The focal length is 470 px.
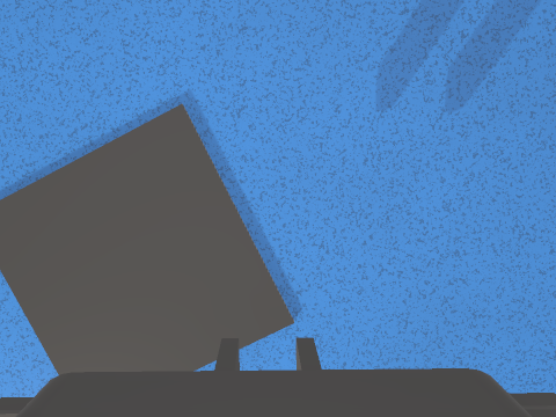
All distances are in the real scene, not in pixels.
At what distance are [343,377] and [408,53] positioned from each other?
130 millimetres

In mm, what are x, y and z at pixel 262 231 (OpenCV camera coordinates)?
(-6, 9, 182)

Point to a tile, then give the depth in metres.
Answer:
[134,256], 0.180 metres

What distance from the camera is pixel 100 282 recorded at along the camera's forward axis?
7.12 inches

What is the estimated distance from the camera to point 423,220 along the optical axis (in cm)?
18.2

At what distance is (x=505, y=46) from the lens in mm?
177

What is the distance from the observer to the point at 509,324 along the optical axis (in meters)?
0.187

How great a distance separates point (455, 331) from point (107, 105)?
16.2 cm

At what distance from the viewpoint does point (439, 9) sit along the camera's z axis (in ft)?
0.574

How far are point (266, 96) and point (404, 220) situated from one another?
7.1cm

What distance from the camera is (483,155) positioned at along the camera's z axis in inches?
7.10

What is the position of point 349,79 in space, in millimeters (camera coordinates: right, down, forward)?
(27, -48, 177)

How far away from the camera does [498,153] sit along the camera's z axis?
7.10 inches

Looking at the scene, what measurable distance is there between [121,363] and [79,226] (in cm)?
5.7

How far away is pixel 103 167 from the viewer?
17.6cm
